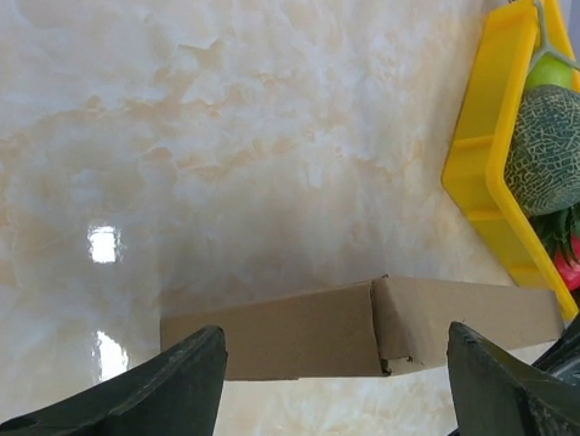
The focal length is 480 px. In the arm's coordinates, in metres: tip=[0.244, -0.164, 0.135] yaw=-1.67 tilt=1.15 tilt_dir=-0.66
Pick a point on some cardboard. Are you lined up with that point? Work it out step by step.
Cardboard: pixel (377, 328)
Going straight down, the gripper lands at: (144, 316)
Offset right in the image: about 0.018 m
Offset up in the image: about 0.002 m
Image right, in the arm's axes = (cos(yaw), sin(yaw)) = (cos(-1.67), sin(-1.67)) = (-0.099, -0.995)
Image up, in the arm's axes = (-sin(yaw), cos(yaw)) = (0.995, -0.099)
Move = offset right * image right + offset up * image up = 0.018 * (-0.099, -0.995) + 0.002 * (0.995, -0.099) = (0.000, -0.018) m
New position = tip + move = (0.244, -0.164) + (0.000, -0.018) = (0.244, -0.182) m
Length of the move = sqrt(0.000^2 + (-0.018)^2) = 0.018 m
Lined up (within 0.02 m)? 0.018 < 0.02, so yes
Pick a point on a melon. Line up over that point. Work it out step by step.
Melon: pixel (561, 152)
Going straight down, the gripper lands at: (144, 316)
Offset right in the image: about 0.314 m
Offset up in the image: about 0.125 m
Image right, in the arm's axes = (cos(yaw), sin(yaw)) = (cos(-1.67), sin(-1.67)) = (-0.099, -0.995)
Image up, in the arm's axes = (-sin(yaw), cos(yaw)) = (0.995, -0.099)
Move = offset right * image right + offset up * image up = 0.314 * (-0.099, -0.995) + 0.125 * (0.995, -0.099) = (0.093, -0.325) m
New position = tip + move = (0.244, -0.164) + (0.093, -0.325) = (0.337, -0.489) m
Length of the move = sqrt(0.093^2 + (-0.325)^2) = 0.338 m
Lined up to begin with (within 0.02 m)? 0.338 >= 0.02, so no
